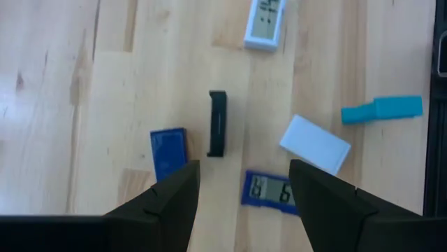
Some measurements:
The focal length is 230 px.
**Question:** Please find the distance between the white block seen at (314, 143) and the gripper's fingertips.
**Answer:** 12.9 centimetres

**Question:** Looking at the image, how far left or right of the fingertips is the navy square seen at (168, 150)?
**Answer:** left: 6.5 centimetres

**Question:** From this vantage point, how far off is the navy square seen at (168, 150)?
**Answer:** 21.7 centimetres

